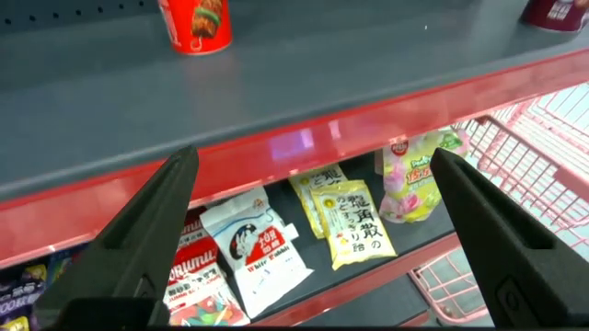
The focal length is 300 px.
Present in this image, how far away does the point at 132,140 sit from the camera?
22.4cm

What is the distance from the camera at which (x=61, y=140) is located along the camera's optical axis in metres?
0.227

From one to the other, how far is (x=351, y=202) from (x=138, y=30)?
0.490m

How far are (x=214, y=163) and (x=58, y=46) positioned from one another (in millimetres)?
279

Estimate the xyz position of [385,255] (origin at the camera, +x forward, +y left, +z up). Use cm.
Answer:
(59.2, -18.0, -16.5)

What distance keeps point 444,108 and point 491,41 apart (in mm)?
121

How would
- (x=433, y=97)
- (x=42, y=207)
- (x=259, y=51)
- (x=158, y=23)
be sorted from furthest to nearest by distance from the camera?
(x=158, y=23) → (x=259, y=51) → (x=433, y=97) → (x=42, y=207)

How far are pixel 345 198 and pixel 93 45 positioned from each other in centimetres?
51.1

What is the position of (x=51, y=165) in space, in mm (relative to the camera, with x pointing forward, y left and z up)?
(208, 167, 4)

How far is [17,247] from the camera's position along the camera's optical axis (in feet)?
0.657

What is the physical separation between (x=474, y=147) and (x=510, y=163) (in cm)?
7.0

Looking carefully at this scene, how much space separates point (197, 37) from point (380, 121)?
0.662 feet

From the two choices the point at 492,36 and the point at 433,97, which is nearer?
the point at 433,97

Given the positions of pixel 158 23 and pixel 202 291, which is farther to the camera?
pixel 202 291

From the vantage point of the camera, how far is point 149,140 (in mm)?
223

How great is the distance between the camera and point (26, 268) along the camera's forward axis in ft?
1.815

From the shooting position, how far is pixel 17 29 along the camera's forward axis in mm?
367

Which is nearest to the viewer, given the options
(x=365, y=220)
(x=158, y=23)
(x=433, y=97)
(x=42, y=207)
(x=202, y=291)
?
(x=42, y=207)

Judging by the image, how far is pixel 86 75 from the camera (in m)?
0.295

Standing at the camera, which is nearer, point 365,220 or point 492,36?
point 492,36

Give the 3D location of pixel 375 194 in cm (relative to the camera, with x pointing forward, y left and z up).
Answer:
(68.1, -18.3, -5.3)

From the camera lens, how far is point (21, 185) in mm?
196

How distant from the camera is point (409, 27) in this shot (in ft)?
1.183
